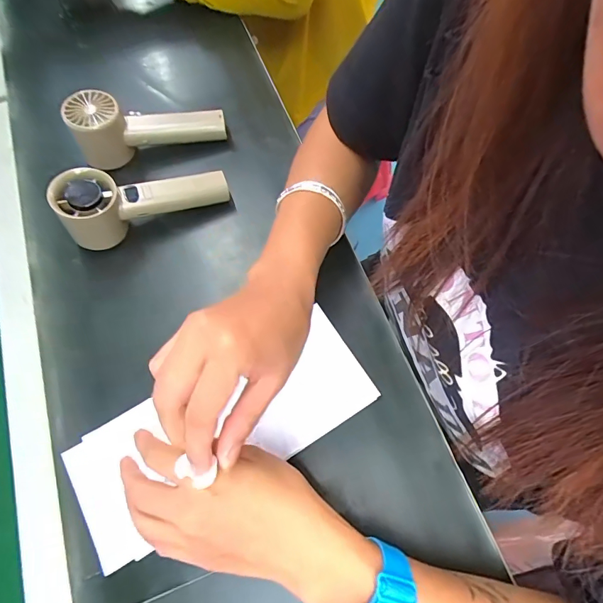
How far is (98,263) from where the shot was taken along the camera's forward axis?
1.336ft

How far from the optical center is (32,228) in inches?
16.39

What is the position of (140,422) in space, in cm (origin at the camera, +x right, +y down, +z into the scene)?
(-13.9, 10.4, 35.0)

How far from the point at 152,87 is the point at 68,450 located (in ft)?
1.712

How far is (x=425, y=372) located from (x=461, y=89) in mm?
206

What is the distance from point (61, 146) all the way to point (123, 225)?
0.131 meters

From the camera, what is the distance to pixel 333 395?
34.7cm

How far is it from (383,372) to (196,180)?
0.857ft

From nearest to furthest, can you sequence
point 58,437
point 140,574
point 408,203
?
point 408,203
point 140,574
point 58,437

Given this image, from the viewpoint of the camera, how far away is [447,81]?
8.29 inches

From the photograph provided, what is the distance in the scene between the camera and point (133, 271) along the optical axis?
0.406 m

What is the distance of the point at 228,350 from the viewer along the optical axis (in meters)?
0.222

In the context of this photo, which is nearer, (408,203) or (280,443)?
(408,203)

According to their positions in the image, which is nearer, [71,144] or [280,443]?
[280,443]

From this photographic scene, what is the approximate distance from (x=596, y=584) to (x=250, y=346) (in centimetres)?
20.2

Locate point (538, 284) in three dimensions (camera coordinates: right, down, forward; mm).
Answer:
(115, -8, 197)

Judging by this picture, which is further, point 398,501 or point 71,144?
point 71,144

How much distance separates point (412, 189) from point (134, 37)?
0.487 metres

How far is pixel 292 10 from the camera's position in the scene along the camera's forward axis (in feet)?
1.751

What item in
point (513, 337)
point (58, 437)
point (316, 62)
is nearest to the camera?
point (513, 337)

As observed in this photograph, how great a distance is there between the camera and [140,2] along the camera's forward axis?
60.1 cm

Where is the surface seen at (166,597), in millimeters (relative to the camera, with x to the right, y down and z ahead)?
(-100, 220, 302)

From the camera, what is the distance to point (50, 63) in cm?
53.9
